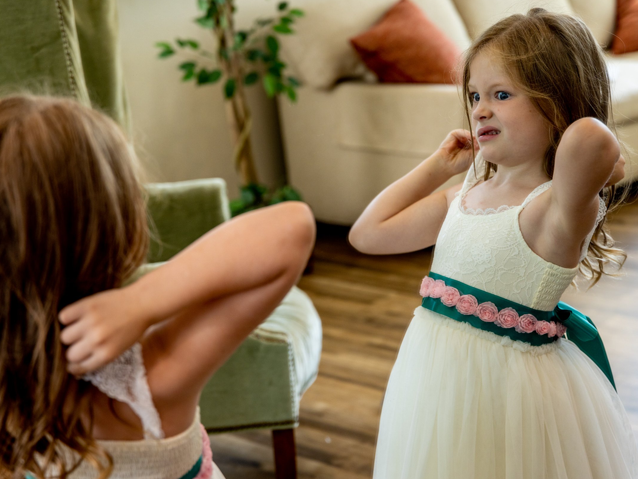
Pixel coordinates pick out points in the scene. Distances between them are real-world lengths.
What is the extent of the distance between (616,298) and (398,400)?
1750mm

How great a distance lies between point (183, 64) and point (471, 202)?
204 centimetres

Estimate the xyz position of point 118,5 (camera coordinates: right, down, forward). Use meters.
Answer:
(-0.79, -0.91, 2.83)

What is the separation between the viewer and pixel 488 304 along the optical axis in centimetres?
102

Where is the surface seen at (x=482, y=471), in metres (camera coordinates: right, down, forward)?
(0.23, 0.32, 1.00)

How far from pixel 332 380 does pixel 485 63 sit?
1319mm

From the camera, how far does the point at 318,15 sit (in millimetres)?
3089

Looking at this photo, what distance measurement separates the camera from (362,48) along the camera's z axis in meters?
3.03

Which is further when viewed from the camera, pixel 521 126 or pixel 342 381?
pixel 342 381

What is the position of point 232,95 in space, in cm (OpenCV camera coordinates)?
(-34, -57, 289)

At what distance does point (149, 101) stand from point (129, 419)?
8.12ft

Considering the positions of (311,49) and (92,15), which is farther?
(311,49)

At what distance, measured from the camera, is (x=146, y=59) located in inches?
118

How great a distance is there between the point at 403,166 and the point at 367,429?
1.44 m

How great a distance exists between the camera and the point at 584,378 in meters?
1.03

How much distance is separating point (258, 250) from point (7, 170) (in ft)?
0.77

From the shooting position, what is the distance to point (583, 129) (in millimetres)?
800

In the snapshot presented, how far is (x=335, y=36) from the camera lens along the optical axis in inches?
121

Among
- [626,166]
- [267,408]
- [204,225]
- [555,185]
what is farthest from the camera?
[626,166]

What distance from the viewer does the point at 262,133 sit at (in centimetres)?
354

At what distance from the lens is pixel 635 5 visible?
4295mm

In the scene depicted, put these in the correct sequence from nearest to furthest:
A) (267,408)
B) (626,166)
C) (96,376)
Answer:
(96,376), (267,408), (626,166)

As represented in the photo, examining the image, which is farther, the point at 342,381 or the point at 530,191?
the point at 342,381
